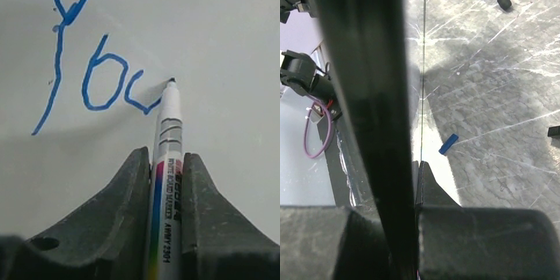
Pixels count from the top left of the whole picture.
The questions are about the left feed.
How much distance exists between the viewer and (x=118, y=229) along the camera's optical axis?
86 mm

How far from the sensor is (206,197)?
103 mm

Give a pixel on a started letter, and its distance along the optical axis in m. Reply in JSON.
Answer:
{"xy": [135, 103], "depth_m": 0.202}

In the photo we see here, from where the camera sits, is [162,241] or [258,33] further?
[258,33]

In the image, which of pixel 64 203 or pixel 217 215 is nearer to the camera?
pixel 217 215

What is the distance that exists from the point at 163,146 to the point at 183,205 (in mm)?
51

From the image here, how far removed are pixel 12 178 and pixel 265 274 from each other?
18.7 centimetres

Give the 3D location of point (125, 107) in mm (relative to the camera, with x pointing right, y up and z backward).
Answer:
(-6, 15, -202)

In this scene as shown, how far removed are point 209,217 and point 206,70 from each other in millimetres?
120

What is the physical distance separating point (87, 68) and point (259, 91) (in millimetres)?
87

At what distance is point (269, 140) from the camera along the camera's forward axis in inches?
9.60

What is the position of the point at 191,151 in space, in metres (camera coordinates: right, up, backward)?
(0.027, -0.005, -0.230)

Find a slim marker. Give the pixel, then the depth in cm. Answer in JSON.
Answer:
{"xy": [164, 176], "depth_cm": 12.9}

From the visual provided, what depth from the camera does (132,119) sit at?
0.681ft

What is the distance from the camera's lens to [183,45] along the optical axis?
0.190 m

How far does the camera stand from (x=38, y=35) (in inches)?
6.70

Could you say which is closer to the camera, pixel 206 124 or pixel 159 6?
pixel 159 6

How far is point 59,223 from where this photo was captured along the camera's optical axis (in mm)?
91

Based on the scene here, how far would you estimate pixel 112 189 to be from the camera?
109mm
